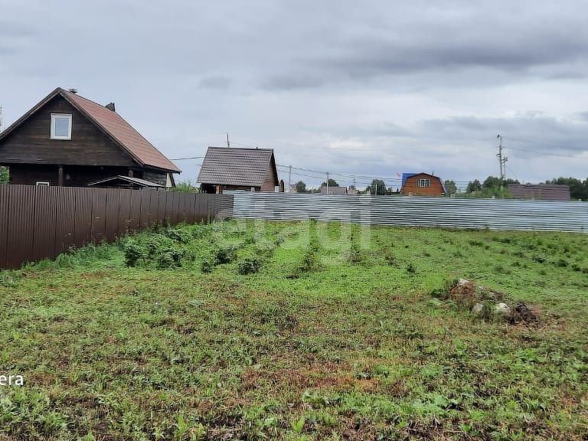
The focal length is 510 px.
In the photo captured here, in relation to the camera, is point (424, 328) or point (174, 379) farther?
point (424, 328)

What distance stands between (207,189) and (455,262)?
1959 centimetres

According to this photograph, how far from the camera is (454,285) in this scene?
302 inches

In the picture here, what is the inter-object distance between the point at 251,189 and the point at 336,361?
79.7ft

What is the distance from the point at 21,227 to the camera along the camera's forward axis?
8.79 m

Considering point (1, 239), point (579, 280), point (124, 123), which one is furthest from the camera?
point (124, 123)

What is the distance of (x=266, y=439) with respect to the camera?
10.2 ft

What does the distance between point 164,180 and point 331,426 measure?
2300cm

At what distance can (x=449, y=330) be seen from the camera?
580 centimetres

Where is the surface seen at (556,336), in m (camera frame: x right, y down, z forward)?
(2.84, 1.25, 5.53)

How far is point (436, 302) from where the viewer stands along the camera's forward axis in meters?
7.23

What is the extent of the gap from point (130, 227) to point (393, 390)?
10.4 metres

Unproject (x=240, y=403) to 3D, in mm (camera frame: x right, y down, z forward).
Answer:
(-379, 1287, 3591)

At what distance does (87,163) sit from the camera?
64.8 feet

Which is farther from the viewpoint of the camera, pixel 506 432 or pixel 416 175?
pixel 416 175

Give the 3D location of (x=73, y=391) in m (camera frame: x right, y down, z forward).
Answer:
(-1.60, 1.24, 3.71)

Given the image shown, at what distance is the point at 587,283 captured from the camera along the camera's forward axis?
9641 mm

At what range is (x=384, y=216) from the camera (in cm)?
2083

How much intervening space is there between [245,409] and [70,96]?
756 inches

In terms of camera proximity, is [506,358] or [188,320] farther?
[188,320]

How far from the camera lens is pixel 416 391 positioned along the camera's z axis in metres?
3.86

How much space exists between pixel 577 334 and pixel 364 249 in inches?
301

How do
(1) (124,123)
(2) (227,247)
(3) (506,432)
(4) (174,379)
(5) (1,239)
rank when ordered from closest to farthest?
(3) (506,432)
(4) (174,379)
(5) (1,239)
(2) (227,247)
(1) (124,123)
